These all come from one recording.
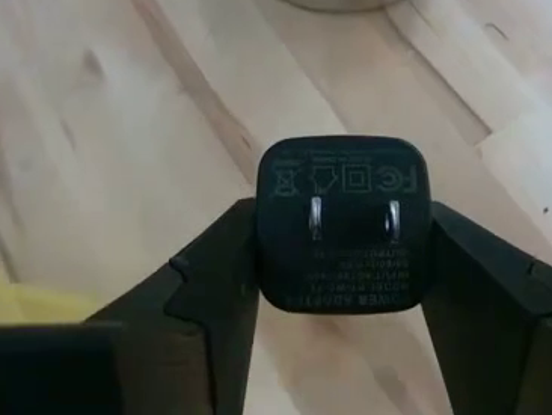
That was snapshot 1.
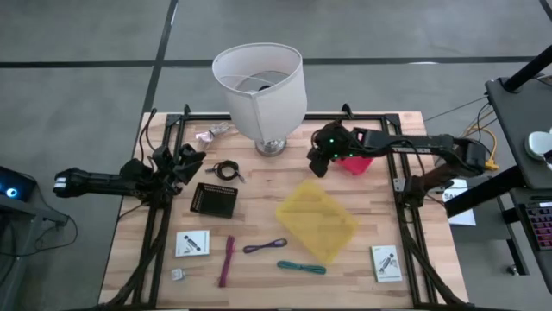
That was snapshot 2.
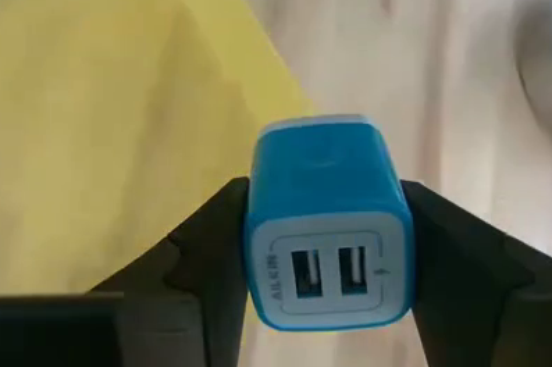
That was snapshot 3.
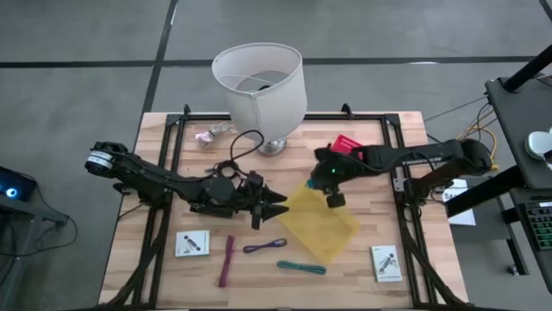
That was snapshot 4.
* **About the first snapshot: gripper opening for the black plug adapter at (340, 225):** 32 millimeters
